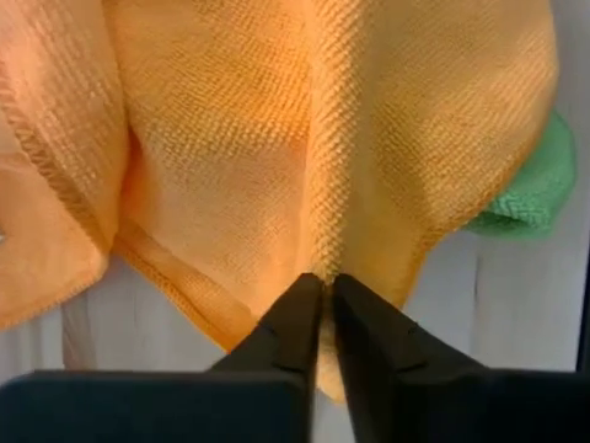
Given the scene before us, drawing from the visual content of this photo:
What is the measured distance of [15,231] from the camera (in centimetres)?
15.5

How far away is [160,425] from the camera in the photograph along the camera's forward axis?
0.114 feet

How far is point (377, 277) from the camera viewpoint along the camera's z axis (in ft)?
0.38

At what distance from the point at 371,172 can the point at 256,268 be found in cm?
5.1

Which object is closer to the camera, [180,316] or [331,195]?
[331,195]

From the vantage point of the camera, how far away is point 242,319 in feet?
0.49

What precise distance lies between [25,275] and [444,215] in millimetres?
159

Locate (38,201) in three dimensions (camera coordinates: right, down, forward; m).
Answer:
(-0.098, -0.008, 0.151)

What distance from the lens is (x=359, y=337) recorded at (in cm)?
7.5

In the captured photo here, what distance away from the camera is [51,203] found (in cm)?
15.0

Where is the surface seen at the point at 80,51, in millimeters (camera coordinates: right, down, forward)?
(-51, -41, 94)

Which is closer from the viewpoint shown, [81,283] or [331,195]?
[331,195]

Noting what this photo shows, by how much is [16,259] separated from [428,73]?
0.17 m

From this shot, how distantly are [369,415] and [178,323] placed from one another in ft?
0.38

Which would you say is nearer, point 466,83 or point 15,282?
point 466,83

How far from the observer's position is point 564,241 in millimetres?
174

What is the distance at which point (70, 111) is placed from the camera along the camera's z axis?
0.10m

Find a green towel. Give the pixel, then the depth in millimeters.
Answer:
(536, 185), 126 millimeters

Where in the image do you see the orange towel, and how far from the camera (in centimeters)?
[320,251], 10.4 centimeters
